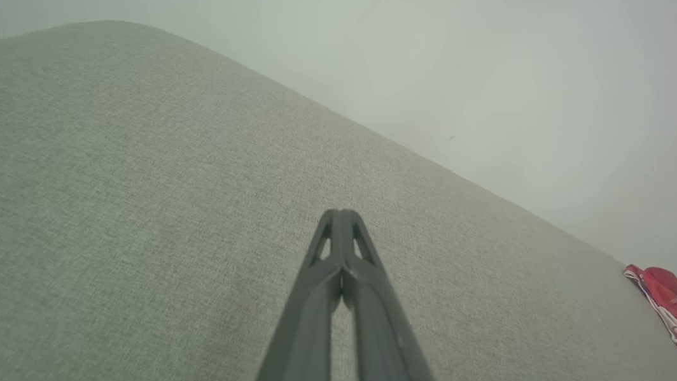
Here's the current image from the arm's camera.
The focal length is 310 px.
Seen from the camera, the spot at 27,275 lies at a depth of 13.3 centimeters.
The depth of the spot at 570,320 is 29.9 centimeters.
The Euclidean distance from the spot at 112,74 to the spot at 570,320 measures 50.6 centimeters.
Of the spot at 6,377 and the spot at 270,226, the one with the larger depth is the spot at 270,226.
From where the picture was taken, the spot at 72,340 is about 12.3 centimeters away.
